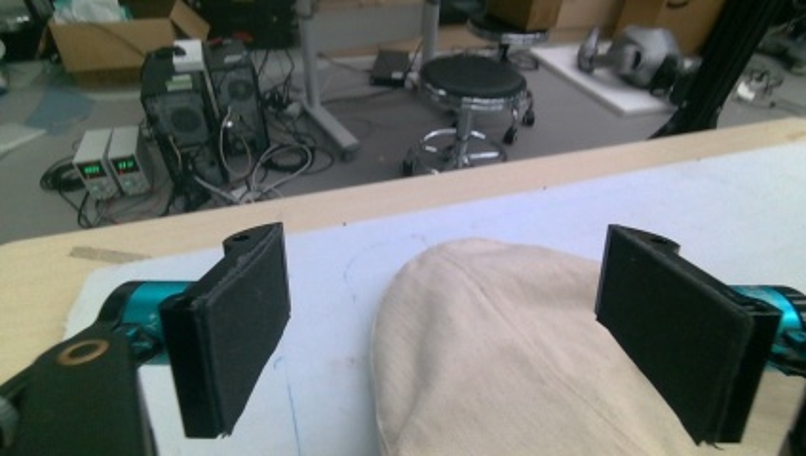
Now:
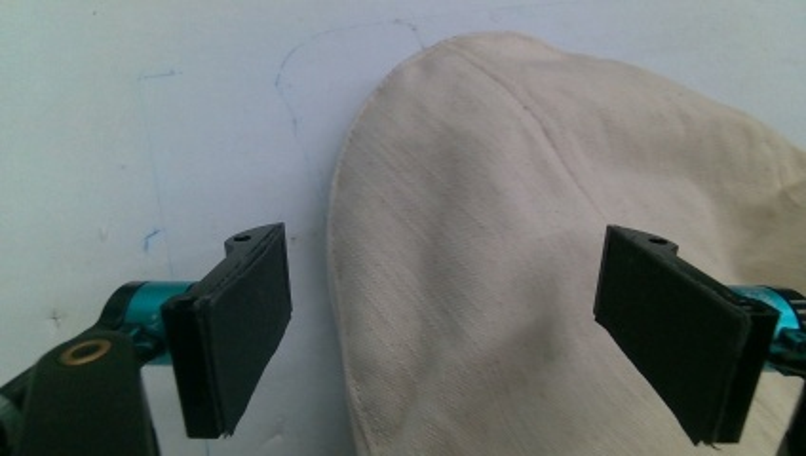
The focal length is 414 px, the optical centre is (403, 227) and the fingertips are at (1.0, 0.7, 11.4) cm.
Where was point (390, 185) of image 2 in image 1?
[400, 322]
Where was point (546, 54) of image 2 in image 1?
[493, 246]
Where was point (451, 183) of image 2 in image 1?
[429, 318]
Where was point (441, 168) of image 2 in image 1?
[425, 311]
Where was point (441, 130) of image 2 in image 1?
[426, 292]
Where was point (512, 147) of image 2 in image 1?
[460, 297]
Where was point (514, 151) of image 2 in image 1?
[461, 299]
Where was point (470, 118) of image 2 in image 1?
[439, 285]
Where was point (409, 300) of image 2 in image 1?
[408, 377]
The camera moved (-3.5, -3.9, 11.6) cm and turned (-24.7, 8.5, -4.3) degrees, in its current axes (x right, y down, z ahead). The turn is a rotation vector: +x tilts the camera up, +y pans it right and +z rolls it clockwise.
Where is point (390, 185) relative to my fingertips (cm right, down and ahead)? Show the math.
In image 1: (400, 322)
Lens distortion: small
Without the rotation = (400, 322) rotated by (24.7, -8.5, 4.3) degrees = (337, 138)
Disparity in x = 337 - 390 = -53 px
Pixels from centre = 337 - 403 = -66 px
Depth = (focal length * move right - pixels from centre * move ahead) / disparity = (414 * (-3.5) - (-66) * 11.6) / (-53) = (-1449 - (-765.6)) / (-53) = -683.4 / (-53) = 12.9 cm
Right of the camera = (x - centre x) * depth / focal length = (390 - 403) * 12.9 / 414 = -0.4 cm
Down from the camera = (y - centre y) * depth / focal length = (185 - 227) * 12.9 / 414 = -1.3 cm
Offset = (right, down, depth) - fingertips = (-0.4, -1.3, 12.9) - (1.0, 0.7, 11.4) = (-1.4, -2.0, 1.5) cm
Between the fingers? no
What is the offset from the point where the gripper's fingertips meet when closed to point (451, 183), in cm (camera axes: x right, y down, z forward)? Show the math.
In image 1: (429, 318)
Lens distortion: small
Without the rotation = (429, 318) rotated by (24.7, -8.5, 4.3) degrees = (366, 136)
Disparity in x = 366 - 451 = -85 px
Pixels from centre = 366 - 403 = -37 px
Depth = (focal length * move right - pixels from centre * move ahead) / disparity = (414 * (-3.5) - (-37) * 11.6) / (-85) = (-1449 - (-429.2)) / (-85) = -1019.8 / (-85) = 12.0 cm
Right of the camera = (x - centre x) * depth / focal length = (451 - 403) * 12.0 / 414 = 1.4 cm
Down from the camera = (y - centre y) * depth / focal length = (183 - 227) * 12.0 / 414 = -1.3 cm
Offset = (right, down, depth) - fingertips = (1.4, -1.3, 12.0) - (1.0, 0.7, 11.4) = (0.4, -2.0, 0.6) cm
Between the fingers? maybe
